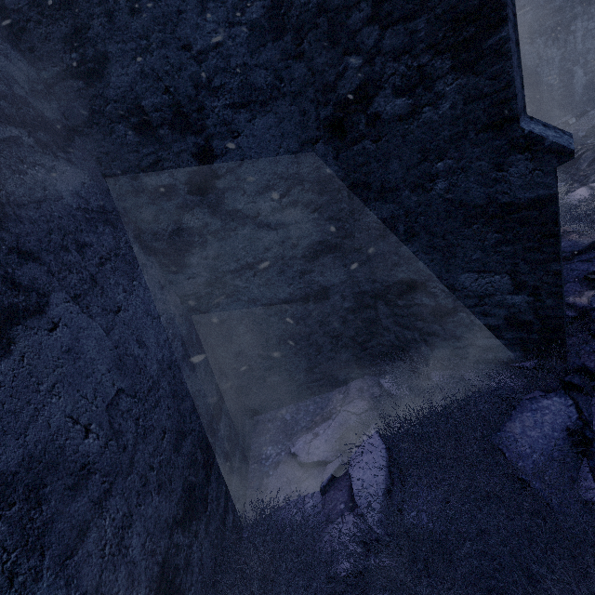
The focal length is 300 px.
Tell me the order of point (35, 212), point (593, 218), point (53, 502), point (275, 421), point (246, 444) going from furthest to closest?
point (593, 218), point (275, 421), point (246, 444), point (35, 212), point (53, 502)

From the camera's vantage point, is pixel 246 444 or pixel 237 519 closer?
pixel 237 519

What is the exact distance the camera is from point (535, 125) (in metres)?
2.09

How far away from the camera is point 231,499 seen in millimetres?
2760

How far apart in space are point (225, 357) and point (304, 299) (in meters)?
1.21

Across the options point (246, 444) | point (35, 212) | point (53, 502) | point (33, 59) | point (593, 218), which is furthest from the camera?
point (593, 218)

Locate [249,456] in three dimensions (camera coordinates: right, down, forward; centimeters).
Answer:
(-55, 184, 344)

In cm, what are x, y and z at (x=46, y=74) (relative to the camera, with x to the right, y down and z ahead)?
(-207, -183, 245)

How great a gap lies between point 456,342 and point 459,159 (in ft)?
5.73

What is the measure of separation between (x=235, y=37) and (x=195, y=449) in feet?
11.2

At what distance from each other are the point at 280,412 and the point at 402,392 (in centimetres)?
164

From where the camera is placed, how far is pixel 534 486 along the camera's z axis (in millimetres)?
1960

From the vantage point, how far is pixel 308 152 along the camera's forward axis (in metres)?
2.77

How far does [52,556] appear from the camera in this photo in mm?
1284

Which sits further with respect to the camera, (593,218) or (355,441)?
(593,218)

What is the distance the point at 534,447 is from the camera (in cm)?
210

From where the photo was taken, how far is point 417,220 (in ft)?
8.50

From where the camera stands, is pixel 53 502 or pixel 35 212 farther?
pixel 35 212

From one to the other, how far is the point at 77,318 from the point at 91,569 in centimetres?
131

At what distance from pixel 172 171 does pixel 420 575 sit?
3569 mm

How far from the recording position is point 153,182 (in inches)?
110

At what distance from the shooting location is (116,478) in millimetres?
1717

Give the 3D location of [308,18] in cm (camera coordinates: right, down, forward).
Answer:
(8, -212, 226)
